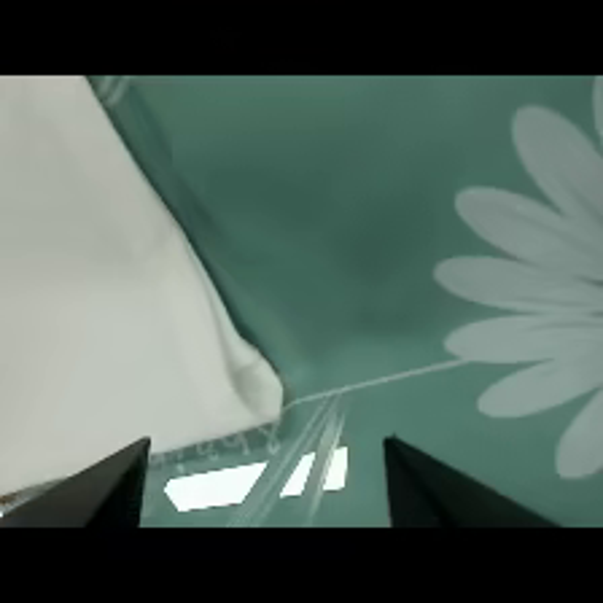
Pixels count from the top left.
nearest pick (the spot at pixel x=391, y=98, the spot at pixel x=399, y=292)	spot at pixel x=391, y=98
the spot at pixel x=275, y=103 depth value (inches)	6.9
straight-line distance the spot at pixel x=275, y=103 to the spot at pixel x=520, y=332 (inches)	3.7
front-most of the spot at pixel x=413, y=300, the spot at pixel x=205, y=402	spot at pixel x=413, y=300
Distance (the spot at pixel x=413, y=300, the spot at pixel x=391, y=98) (inches)	2.3
